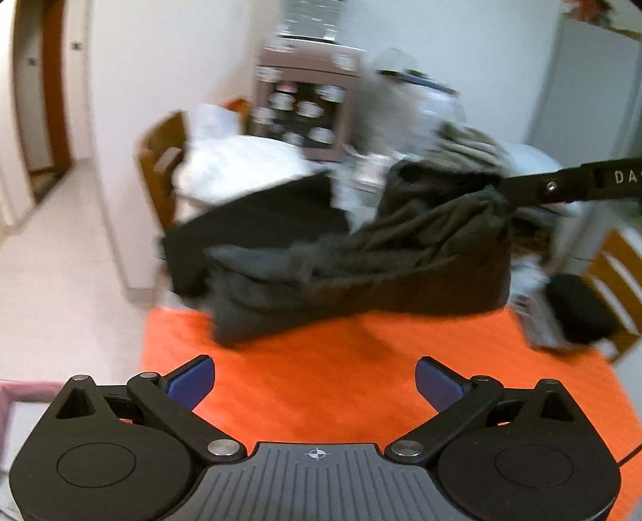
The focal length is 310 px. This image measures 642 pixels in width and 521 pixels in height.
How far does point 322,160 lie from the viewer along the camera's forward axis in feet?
2.851

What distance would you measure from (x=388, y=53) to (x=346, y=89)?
0.823 feet

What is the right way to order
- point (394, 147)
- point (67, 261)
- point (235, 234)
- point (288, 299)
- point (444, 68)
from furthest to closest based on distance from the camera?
point (67, 261) > point (444, 68) > point (394, 147) > point (235, 234) > point (288, 299)

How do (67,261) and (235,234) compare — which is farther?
(67,261)

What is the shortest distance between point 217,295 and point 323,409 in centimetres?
17.2

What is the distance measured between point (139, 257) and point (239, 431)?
45.19 inches

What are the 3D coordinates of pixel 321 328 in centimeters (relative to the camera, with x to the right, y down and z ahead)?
(0.1, 8.7, 39.7)

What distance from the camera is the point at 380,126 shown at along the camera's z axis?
0.852 meters

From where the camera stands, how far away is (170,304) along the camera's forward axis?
1.274ft

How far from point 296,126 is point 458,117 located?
0.488 meters

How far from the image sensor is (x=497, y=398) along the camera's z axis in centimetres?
7.6

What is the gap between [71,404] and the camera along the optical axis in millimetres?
66

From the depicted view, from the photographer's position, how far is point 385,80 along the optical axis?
2.498ft

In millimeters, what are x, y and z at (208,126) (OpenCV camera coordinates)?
(-280, -343, 702)

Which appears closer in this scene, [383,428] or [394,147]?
[383,428]

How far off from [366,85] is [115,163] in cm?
88.5

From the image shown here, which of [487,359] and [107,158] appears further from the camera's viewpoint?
[107,158]

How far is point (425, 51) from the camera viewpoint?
0.904 m

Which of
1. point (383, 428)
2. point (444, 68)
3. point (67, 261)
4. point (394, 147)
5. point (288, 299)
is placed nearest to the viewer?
point (383, 428)

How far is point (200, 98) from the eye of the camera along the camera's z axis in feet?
2.808

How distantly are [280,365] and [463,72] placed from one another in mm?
1232

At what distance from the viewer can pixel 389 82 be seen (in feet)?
2.465

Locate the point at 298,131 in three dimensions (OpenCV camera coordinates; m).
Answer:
(-0.059, -0.351, 0.802)
